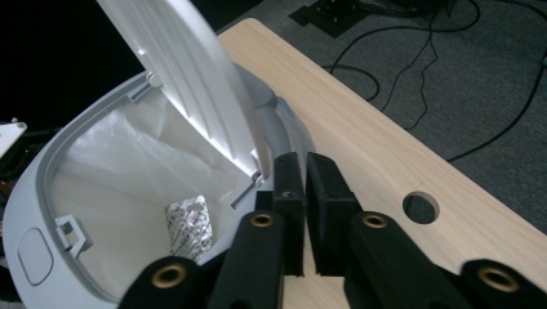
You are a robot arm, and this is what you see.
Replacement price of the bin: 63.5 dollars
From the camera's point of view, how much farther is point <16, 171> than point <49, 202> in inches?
6.4
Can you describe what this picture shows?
A black gripper is held over a pale wooden table next to an open, lined trash bin with a silvery foil pack inside, and dark cables lie on the grey carpet beyond.
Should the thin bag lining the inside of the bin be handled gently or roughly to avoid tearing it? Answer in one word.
Gently
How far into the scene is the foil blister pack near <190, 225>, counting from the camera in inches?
12.1
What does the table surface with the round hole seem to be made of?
Light-coloured wood or laminate
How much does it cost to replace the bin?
Replacing the bin costs 63.5 dollars.
